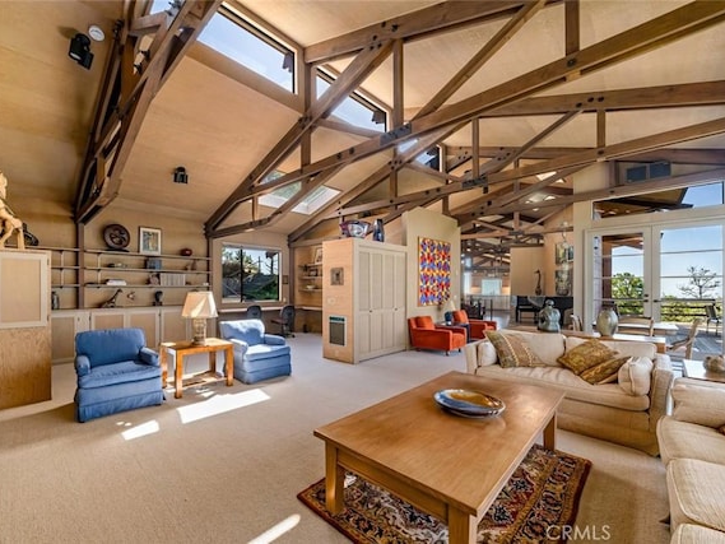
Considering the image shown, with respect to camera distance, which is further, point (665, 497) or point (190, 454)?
point (190, 454)

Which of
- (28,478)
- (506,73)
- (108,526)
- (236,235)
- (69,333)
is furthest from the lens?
(236,235)

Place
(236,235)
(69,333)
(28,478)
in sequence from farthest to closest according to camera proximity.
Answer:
(236,235)
(69,333)
(28,478)

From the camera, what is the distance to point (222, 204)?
7.35 metres

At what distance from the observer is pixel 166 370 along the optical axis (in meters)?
4.08

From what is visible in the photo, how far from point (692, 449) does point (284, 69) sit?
6.01 meters

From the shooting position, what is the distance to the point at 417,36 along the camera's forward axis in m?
3.70

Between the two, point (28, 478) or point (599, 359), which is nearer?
point (28, 478)

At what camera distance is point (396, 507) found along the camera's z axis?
2.01 meters

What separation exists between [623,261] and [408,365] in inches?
181

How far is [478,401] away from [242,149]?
5548 millimetres

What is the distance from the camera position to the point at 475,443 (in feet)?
5.89

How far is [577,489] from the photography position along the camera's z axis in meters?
2.16

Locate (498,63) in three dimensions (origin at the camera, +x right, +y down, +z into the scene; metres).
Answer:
(1.51, -2.32, 3.71)

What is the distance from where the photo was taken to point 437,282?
7.89 m

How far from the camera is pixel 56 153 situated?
16.6 ft

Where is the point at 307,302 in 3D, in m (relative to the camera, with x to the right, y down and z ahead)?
(-1.58, 0.87, 9.50)

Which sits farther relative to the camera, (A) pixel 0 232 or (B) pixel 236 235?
(B) pixel 236 235

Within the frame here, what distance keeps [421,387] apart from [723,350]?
5946 millimetres

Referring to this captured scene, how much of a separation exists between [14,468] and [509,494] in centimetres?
346

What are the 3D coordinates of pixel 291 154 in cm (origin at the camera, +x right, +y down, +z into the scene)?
(-137, -225, 636)

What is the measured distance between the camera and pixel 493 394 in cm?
256

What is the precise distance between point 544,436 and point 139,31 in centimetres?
549
